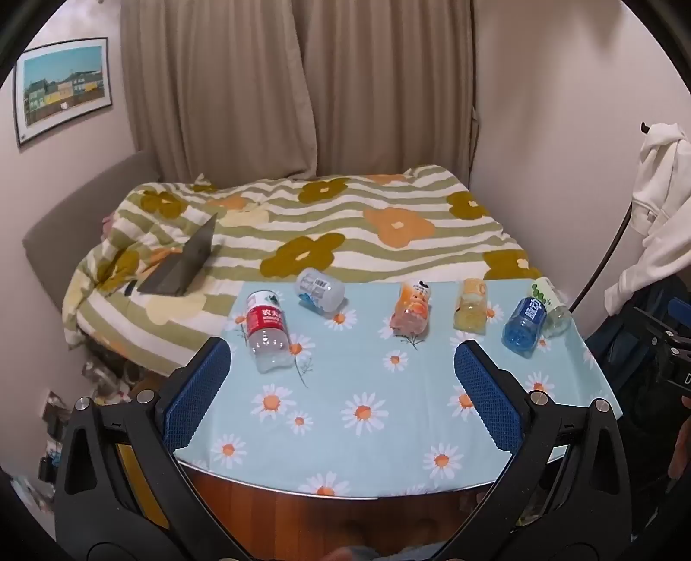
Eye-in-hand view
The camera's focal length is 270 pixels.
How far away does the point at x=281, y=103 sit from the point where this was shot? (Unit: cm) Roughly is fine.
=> 124 cm
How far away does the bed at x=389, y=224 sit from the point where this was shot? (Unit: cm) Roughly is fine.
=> 104 cm
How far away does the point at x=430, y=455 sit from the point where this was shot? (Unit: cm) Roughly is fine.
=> 26 cm
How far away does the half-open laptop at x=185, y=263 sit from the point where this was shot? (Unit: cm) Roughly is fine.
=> 74 cm
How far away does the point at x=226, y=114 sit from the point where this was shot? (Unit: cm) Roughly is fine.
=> 129 cm
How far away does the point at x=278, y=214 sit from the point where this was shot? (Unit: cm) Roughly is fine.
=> 117 cm
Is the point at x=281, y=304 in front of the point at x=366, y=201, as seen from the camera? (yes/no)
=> yes
